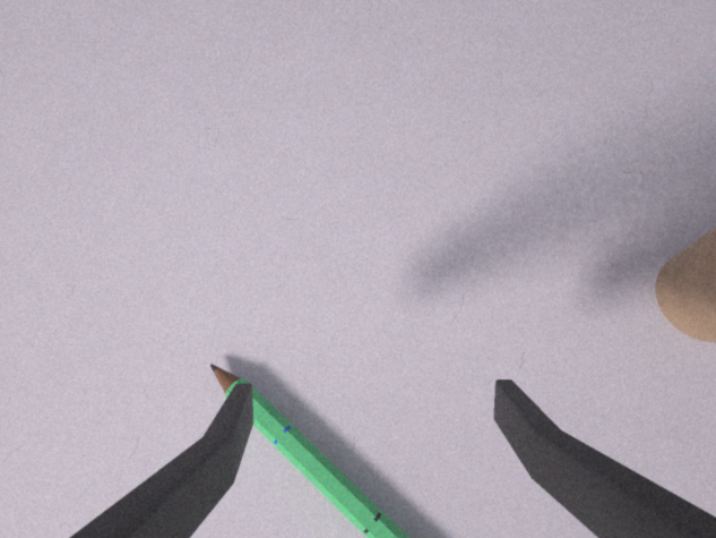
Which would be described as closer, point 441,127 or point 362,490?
point 362,490

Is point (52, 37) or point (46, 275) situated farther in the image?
point (52, 37)

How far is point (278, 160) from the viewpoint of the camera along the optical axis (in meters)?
0.24

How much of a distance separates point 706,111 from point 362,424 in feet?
0.67

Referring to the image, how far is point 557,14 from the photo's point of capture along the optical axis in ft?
0.85

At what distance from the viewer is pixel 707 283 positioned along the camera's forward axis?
6.92 inches

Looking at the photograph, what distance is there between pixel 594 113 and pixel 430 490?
0.18 metres

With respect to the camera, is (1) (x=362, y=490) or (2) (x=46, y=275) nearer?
(1) (x=362, y=490)

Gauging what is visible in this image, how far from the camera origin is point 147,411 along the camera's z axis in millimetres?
205

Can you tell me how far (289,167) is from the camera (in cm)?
23.9

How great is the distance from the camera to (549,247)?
8.57 inches

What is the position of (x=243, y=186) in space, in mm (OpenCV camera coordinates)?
(-53, -38, 237)

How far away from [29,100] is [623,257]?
0.29m

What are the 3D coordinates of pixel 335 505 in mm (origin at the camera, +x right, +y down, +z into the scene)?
(-8, 84, 184)

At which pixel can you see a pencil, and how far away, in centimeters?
(337,487), 18.2 centimeters

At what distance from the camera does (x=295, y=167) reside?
0.784 feet

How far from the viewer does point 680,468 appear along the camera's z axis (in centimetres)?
18.6

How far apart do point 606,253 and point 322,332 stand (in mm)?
121
